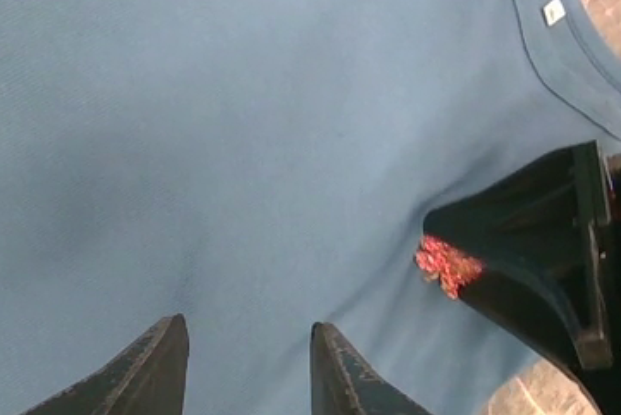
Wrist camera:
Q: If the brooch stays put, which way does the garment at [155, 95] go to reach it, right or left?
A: right
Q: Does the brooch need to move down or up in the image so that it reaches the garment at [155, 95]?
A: up
